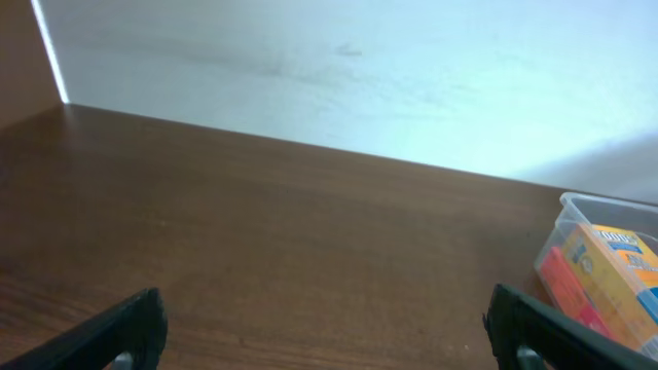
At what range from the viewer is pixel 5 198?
1.311ft

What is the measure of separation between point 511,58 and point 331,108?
0.292 m

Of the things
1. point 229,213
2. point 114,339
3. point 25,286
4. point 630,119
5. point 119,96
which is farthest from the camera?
point 119,96

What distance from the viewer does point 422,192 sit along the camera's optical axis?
0.530 m

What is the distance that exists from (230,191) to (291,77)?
0.227m

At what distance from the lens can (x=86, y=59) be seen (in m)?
0.597

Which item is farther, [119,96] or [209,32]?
[119,96]

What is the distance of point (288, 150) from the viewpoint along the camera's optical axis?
23.31 inches

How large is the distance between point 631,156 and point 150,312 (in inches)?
29.09

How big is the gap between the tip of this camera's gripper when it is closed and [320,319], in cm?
23.8

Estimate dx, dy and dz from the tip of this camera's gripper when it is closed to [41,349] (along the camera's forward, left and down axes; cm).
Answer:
(-3.4, 5.3, -0.3)

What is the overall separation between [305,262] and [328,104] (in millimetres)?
310

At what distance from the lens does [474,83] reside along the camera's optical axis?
0.533 m

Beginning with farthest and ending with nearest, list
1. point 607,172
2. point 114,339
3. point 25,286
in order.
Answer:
point 607,172 → point 25,286 → point 114,339

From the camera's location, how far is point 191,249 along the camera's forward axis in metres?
0.368

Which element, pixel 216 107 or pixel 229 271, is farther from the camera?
pixel 216 107

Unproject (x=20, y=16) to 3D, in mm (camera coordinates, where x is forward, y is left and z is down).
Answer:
(546, 511, -278)

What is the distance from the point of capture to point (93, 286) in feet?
1.025

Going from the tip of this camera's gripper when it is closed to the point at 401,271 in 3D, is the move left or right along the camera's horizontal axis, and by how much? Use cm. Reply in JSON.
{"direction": "right", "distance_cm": 8.1}

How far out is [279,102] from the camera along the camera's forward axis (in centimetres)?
59.1

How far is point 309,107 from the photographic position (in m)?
0.590

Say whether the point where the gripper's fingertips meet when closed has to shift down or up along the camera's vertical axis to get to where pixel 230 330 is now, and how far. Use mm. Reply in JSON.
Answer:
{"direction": "down", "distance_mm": 94}

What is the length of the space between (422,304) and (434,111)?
1.125 feet

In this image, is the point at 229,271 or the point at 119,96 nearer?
the point at 229,271

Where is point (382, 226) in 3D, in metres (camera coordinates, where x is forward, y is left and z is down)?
(0.444, -0.069, 0.054)

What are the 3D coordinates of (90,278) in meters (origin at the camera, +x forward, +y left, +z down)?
(0.320, 0.232, 0.089)

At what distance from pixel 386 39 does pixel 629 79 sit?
1.226 ft
